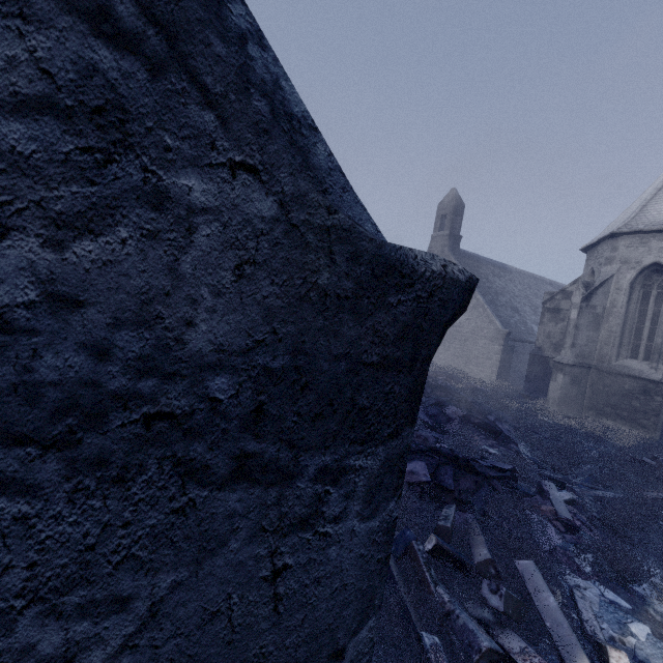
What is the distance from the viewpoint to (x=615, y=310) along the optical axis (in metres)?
12.6

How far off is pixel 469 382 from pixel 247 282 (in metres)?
17.3

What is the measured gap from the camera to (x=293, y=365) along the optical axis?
105 centimetres

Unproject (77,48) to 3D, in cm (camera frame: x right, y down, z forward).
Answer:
(-55, -62, 72)

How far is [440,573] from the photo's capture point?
374 cm

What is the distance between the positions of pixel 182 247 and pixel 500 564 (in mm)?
4817

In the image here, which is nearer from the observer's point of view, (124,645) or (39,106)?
(39,106)

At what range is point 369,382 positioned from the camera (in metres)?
1.18

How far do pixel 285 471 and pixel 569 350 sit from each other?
15.2 meters

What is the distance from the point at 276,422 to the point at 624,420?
51.9 ft

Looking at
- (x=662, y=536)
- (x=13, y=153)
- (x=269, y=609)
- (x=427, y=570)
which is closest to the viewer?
(x=13, y=153)

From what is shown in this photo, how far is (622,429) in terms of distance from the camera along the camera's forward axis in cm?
1177

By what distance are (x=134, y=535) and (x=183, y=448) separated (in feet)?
0.88

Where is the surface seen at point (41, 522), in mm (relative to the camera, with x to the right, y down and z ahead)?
(-719, 475, 824)

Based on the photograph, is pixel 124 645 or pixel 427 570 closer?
pixel 124 645

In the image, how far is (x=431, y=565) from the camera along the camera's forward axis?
147 inches

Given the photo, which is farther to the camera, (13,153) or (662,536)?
(662,536)

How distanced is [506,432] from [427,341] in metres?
9.59

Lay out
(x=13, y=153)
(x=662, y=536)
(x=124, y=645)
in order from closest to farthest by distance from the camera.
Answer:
1. (x=13, y=153)
2. (x=124, y=645)
3. (x=662, y=536)

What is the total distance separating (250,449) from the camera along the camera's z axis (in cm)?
103

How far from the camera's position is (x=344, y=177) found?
44.9 inches

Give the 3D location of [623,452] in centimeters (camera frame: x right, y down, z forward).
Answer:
(782, 324, 889)

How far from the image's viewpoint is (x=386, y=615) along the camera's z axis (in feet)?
9.91
